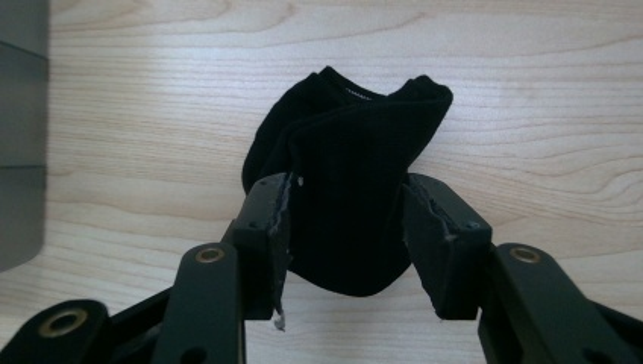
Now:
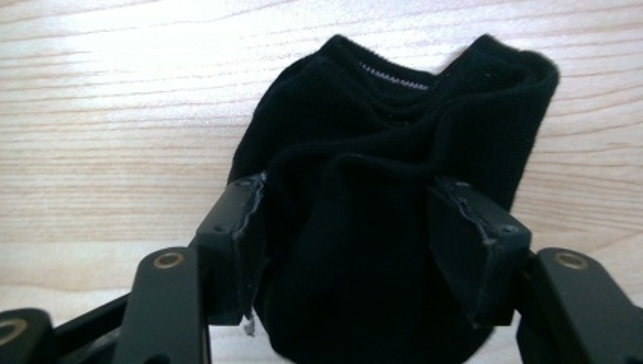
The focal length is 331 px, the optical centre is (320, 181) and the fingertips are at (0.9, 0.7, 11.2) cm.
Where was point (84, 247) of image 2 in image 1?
[148, 183]
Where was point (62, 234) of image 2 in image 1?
[136, 173]
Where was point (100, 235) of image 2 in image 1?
[161, 176]
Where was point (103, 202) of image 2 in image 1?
[167, 154]
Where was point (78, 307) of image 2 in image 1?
[136, 224]
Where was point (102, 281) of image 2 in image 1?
[156, 208]
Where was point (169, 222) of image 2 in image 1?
[208, 172]
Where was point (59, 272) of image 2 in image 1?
[129, 198]
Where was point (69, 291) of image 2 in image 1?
[132, 213]
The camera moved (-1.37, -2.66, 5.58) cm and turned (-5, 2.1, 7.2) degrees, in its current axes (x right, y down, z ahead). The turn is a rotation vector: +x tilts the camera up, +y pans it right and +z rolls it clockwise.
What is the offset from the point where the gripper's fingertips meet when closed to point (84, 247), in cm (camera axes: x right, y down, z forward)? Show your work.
In image 1: (148, 183)
Lens distortion: small
With the camera's turn undone = (148, 183) rotated by (5, -2.1, -7.2) degrees = (132, 177)
Parallax in y = 177 - 247 = -70 px
Pixels from centre = 177 - 181 = -4 px
Depth = (focal length * move down - pixels from centre * move ahead) / parallax = (331 * (-2.66) - (-4) * 5.58) / (-70) = (-880.46 - (-22.32)) / (-70) = -858.14 / (-70) = 12.3 cm
Right of the camera = (x - centre x) * depth / focal length = (84 - 320) * 12.3 / 331 = -8.8 cm
Down from the camera = (y - centre y) * depth / focal length = (247 - 181) * 12.3 / 331 = 2.5 cm
Offset = (right, down, depth) - fingertips = (-8.8, 2.5, 12.3) - (0.9, 0.7, 11.2) = (-9.7, 1.8, 1.1) cm
Would the fingertips close on that exact spot? no
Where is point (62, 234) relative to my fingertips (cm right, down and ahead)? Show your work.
In image 1: (136, 173)
Lens distortion: small
With the camera's turn undone = (136, 173) rotated by (5, -2.1, -7.2) degrees = (118, 168)
Parallax in y = 168 - 234 = -66 px
Pixels from centre = 168 - 181 = -13 px
Depth = (focal length * move down - pixels from centre * move ahead) / parallax = (331 * (-2.66) - (-13) * 5.58) / (-66) = (-880.46 - (-72.54)) / (-66) = -807.92 / (-66) = 12.2 cm
Right of the camera = (x - centre x) * depth / focal length = (62 - 320) * 12.2 / 331 = -9.5 cm
Down from the camera = (y - centre y) * depth / focal length = (234 - 181) * 12.2 / 331 = 2.0 cm
Offset = (right, down, depth) - fingertips = (-9.5, 2.0, 12.2) - (0.9, 0.7, 11.2) = (-10.4, 1.3, 1.0) cm
Would the fingertips close on that exact spot? no
